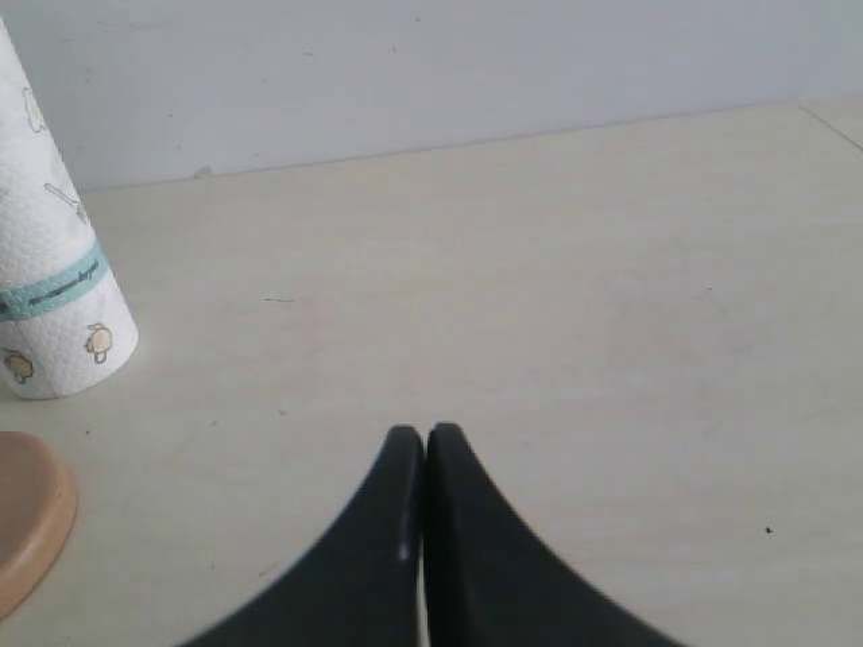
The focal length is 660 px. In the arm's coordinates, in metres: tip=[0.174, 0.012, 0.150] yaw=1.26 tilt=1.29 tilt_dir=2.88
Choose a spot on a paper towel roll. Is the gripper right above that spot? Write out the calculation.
Paper towel roll: pixel (47, 283)
Spot straight below the gripper: below the picture
Gap right in the picture ≈ -0.232 m
Gap up in the picture ≈ 0.235 m
Picture right, in the arm's axes = (cos(yaw), sin(yaw)) = (cos(1.26), sin(1.26)) = (0.306, 0.952)
Picture up, in the arm's axes = (-sin(yaw), cos(yaw)) = (-0.952, 0.306)
Move = gap right × picture right + gap up × picture up = -0.232 × (0.306, 0.952) + 0.235 × (-0.952, 0.306) = (-0.295, -0.149) m
Goal = tip + move = (0.174, 0.012) + (-0.295, -0.149) = (-0.121, -0.137) m
Length of the move = √((-0.295)² + (-0.149)²) = 0.330 m
Lined up (within 0.02 m)? 0.330 ≥ 0.02, so no
